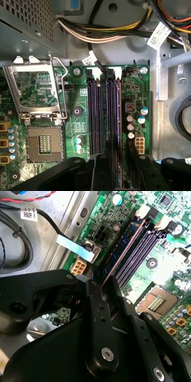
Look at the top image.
- Any idea how wide the empty processor socket located at (43,143) is? Give it in cm. A rough figure will do.
- I'd say 4 cm.
- Depth estimate for the empty processor socket located at (43,143), please. Give it in cm. A rough figure will do.
- Maybe 18 cm.
